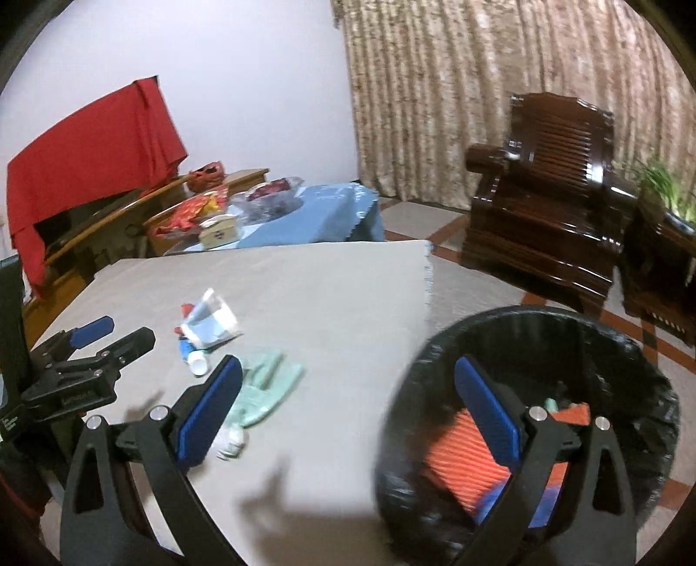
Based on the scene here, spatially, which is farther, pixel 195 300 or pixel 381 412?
pixel 195 300

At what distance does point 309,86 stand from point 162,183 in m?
1.54

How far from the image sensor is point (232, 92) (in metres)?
1.44

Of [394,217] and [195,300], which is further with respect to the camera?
[394,217]

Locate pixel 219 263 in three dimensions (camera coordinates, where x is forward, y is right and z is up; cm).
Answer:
(60.8, -32.6, 5.4)

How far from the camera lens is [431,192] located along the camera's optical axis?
2.14 metres

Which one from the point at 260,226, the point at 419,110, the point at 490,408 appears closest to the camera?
the point at 490,408

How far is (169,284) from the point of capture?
57.0 cm

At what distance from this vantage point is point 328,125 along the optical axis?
2128mm

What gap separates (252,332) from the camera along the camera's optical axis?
1.262 feet

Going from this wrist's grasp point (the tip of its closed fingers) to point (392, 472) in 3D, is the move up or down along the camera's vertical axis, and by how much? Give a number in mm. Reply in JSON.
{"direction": "down", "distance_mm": 101}

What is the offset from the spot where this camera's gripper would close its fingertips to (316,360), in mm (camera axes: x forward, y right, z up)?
(198, -44, -58)

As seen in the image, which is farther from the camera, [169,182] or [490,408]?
[169,182]

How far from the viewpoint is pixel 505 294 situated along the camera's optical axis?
1092mm

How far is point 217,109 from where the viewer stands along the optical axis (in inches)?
56.25

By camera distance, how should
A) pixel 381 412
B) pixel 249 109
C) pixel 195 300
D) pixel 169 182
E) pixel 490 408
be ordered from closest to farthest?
pixel 490 408 < pixel 381 412 < pixel 195 300 < pixel 169 182 < pixel 249 109

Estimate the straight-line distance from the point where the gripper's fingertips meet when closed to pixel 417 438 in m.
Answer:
0.12

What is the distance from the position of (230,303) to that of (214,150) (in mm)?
1662

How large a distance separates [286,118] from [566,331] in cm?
227.1

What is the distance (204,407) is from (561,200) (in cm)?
175.3

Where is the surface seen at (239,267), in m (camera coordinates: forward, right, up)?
(0.574, -0.251, 0.042)

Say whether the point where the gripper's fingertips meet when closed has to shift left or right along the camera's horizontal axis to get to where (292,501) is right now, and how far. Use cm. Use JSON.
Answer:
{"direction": "left", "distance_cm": 5.3}

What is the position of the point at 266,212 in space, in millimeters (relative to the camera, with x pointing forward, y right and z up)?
(801, -267, 232)

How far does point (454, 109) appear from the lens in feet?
5.25

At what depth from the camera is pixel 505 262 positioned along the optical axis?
1.11 metres

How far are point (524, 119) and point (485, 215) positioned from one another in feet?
2.64

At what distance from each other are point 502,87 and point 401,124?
0.96 m
